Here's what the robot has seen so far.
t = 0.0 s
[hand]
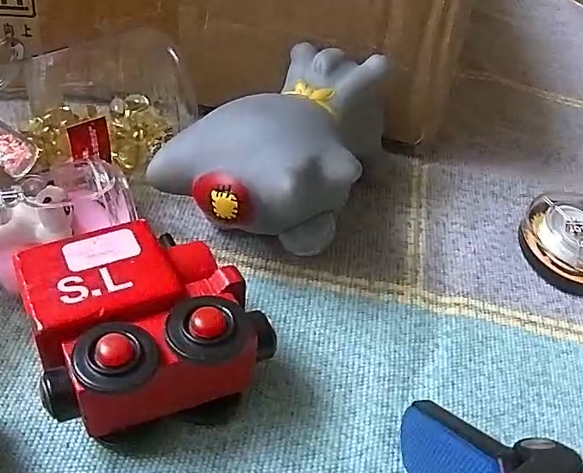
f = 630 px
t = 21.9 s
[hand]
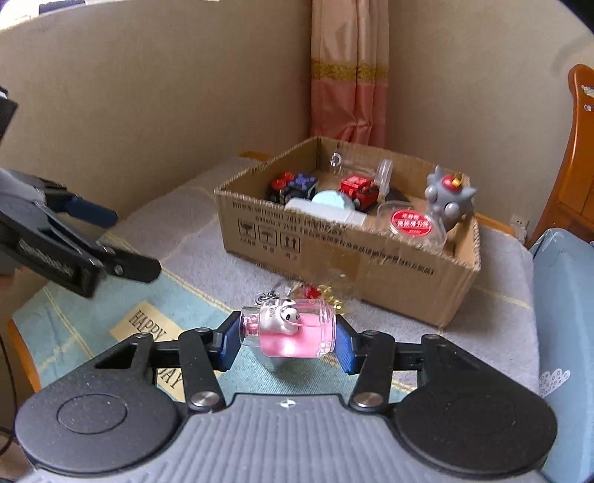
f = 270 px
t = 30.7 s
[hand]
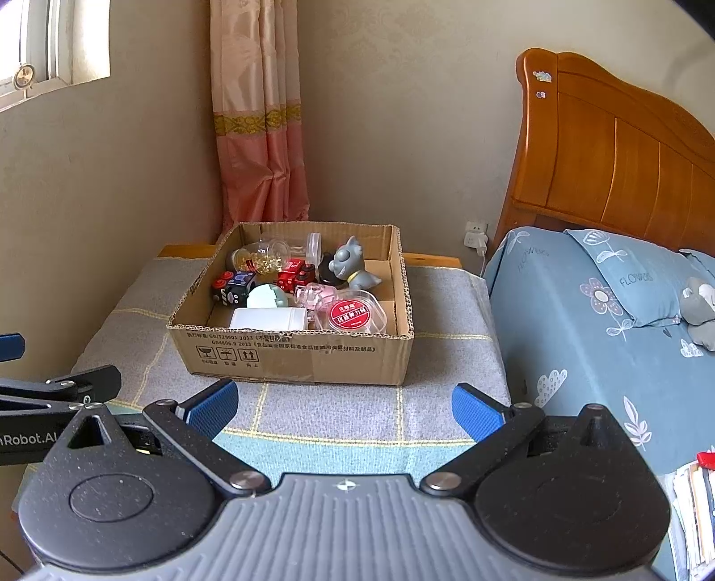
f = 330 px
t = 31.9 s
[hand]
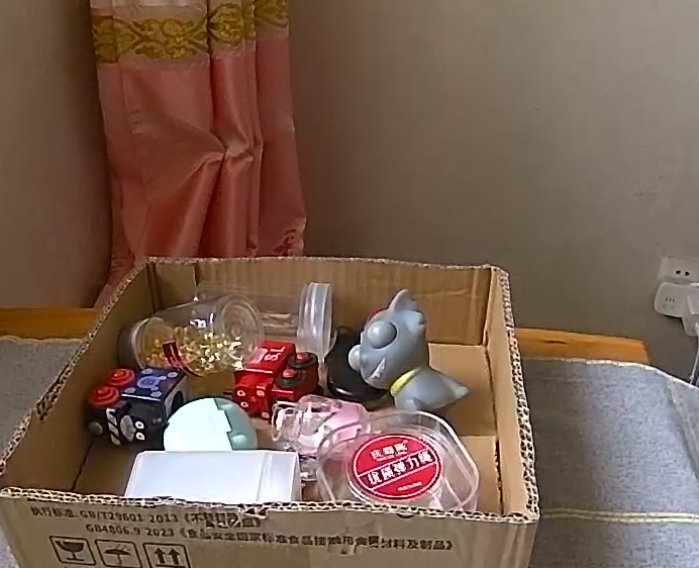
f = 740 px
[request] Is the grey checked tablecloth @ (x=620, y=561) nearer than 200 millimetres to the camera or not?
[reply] no
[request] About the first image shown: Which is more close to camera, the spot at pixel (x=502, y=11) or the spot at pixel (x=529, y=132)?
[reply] the spot at pixel (x=529, y=132)
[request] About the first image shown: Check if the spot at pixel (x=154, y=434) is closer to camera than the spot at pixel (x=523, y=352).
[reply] yes
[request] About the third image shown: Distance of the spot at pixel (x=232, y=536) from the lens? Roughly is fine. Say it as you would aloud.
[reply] forty-one millimetres
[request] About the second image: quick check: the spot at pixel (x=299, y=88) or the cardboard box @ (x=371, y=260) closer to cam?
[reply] the cardboard box @ (x=371, y=260)
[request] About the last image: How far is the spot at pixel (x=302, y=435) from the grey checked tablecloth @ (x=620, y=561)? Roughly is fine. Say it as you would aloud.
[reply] one hundred eighty-seven millimetres
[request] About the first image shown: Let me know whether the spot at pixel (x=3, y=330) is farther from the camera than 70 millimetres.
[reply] yes
